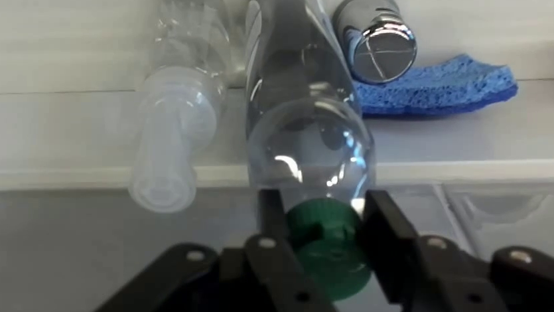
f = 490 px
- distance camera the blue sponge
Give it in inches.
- 12.1 inches
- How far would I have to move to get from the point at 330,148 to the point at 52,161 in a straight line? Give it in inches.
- 7.5 inches
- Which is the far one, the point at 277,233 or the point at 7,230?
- The point at 7,230
